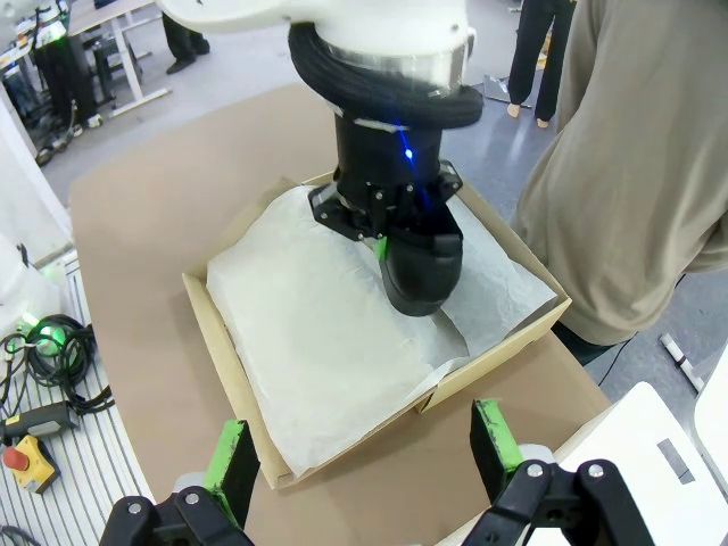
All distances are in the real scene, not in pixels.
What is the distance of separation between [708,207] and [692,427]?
362mm

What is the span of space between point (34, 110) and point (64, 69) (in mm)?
697

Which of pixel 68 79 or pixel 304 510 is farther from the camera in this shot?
pixel 68 79

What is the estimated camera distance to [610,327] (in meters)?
0.595

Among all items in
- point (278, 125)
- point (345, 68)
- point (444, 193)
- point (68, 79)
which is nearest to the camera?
point (345, 68)

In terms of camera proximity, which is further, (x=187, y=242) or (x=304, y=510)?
(x=187, y=242)

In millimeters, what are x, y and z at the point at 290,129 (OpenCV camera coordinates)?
(-155, -318, 816)

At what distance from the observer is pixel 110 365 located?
1.723 ft

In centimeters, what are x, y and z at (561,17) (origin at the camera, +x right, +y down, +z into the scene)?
(107.2, -143.7, 174.8)

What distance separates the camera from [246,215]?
0.544 metres

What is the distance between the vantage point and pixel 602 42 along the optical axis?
1.305ft

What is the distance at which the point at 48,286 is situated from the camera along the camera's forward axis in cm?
67.2

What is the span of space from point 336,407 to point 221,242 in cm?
28.2

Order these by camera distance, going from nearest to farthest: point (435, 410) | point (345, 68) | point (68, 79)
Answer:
point (345, 68), point (435, 410), point (68, 79)

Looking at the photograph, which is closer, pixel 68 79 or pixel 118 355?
pixel 118 355

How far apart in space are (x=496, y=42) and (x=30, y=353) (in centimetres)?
387.1

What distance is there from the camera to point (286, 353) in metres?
0.500

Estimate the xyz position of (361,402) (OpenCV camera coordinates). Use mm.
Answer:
(-4, 131, 436)

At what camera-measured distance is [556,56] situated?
1.958m

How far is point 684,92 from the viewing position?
321mm

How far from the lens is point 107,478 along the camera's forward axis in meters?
0.545

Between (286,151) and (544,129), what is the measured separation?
2.252 m

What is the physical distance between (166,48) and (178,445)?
3697 mm
